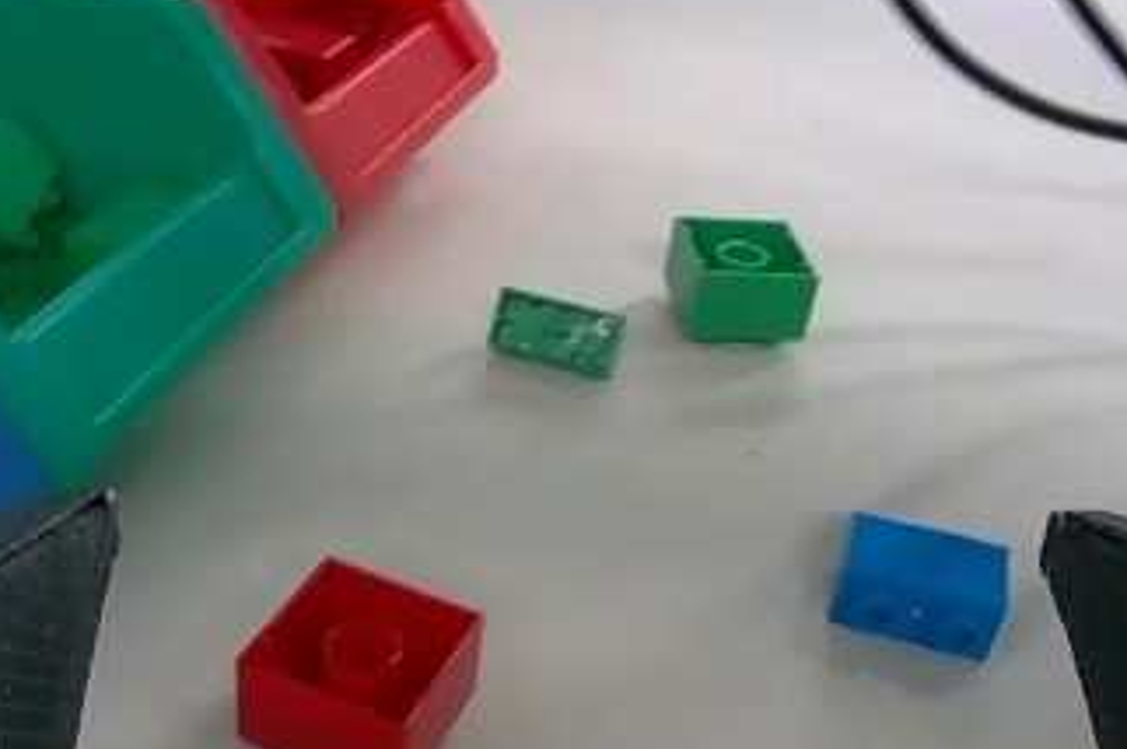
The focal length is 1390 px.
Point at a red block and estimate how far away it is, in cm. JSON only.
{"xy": [358, 680], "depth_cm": 22.3}
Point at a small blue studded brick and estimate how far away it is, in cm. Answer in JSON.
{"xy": [918, 586], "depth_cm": 26.2}
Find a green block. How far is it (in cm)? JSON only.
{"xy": [740, 278], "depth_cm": 34.0}
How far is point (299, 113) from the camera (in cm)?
32.4
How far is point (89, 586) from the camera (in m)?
0.096
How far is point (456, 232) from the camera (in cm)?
38.8
